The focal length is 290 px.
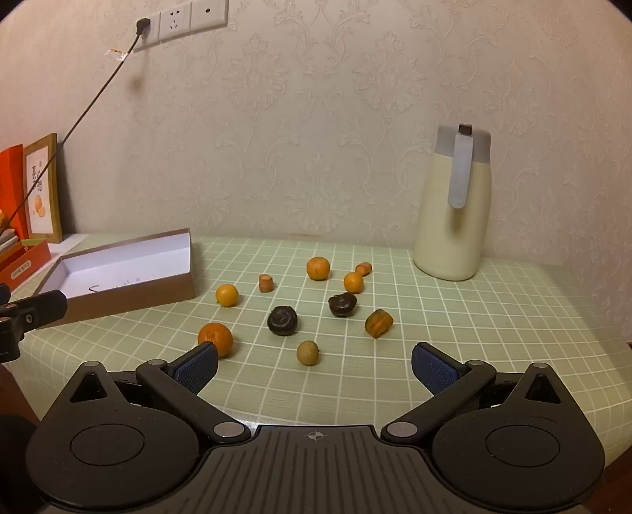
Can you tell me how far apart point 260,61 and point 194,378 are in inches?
23.89

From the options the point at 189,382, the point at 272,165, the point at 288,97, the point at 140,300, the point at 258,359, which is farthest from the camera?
the point at 272,165

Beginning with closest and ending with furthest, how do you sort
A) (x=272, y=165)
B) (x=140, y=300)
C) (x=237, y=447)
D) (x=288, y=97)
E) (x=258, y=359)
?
(x=237, y=447) < (x=258, y=359) < (x=140, y=300) < (x=288, y=97) < (x=272, y=165)

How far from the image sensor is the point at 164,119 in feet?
1.85

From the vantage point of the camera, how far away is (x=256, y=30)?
443 millimetres

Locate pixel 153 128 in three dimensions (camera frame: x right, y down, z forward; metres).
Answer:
(-0.391, -0.351, 0.577)

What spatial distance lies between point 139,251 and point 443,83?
72.9 centimetres

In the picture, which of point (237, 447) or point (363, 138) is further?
point (363, 138)

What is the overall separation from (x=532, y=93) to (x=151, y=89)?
85.7 centimetres

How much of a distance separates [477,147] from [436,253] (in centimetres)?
19.9

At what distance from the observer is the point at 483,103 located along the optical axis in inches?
17.58

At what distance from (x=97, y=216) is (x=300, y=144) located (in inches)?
26.48

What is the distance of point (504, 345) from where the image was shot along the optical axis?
360mm

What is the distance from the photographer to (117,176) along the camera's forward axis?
652mm

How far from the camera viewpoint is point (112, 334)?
1.202 ft

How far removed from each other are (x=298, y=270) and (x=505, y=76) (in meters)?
0.59

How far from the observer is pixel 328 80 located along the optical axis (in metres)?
0.49

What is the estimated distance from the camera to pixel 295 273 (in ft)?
1.73

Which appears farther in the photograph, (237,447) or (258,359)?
(258,359)

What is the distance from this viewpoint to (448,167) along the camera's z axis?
1.373ft

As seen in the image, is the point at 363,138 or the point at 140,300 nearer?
the point at 140,300

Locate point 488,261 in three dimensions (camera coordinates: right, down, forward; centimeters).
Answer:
(38.1, -2.4, 56.9)

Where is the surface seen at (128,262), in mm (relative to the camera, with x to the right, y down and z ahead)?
(-412, -23, 558)
